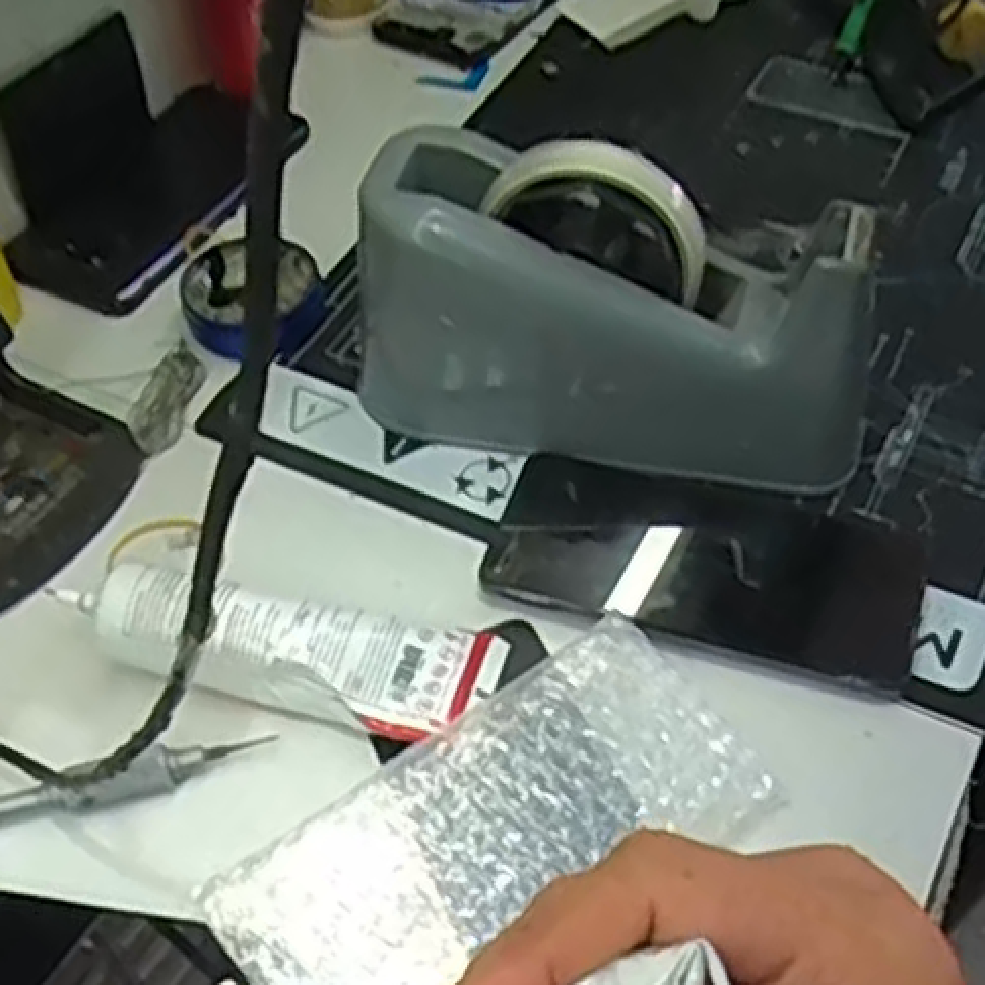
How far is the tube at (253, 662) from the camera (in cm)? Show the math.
Opposite edges: (52, 592), (497, 683)
Actual size ≈ 16.1 cm
Apparent size = √((497 − 52)² + (683 − 592)²) = 454 px
Focal length ≈ 1240 px
Depth = focal length × actual size ÷ apparent size = 1240 × 16.1 ÷ 454 = 44.0 cm
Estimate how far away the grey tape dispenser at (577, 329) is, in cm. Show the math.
Opposite edges: (359, 274), (872, 342)
Actual size ≈ 20.1 cm
Apparent size = √((872 − 359)² + (342 − 274)²) = 517 px
Depth = focal length × actual size ÷ apparent size = 1240 × 20.1 ÷ 517 = 48.2 cm
